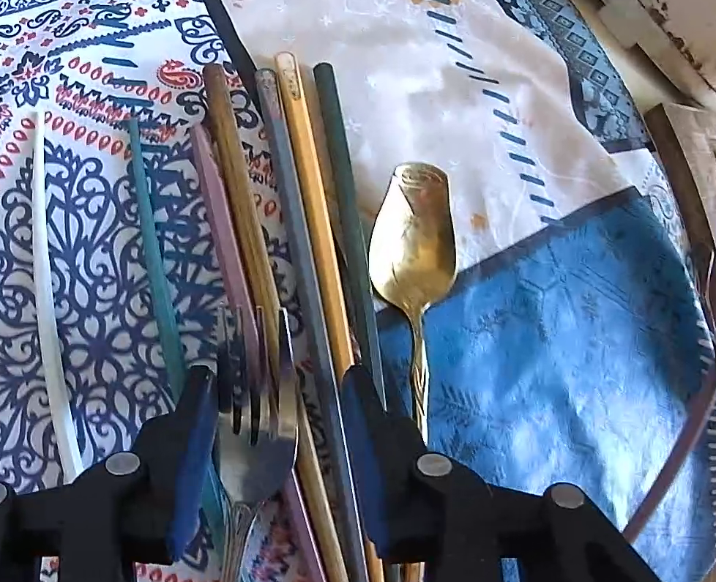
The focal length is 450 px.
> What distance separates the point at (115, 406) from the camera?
11.4 centimeters
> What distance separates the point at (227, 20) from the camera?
14.8 centimeters
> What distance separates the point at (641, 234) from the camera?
19.3 centimeters
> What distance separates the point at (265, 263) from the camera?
13.0 centimeters
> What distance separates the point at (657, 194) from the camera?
22.1 centimeters
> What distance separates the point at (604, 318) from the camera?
18.7 centimeters
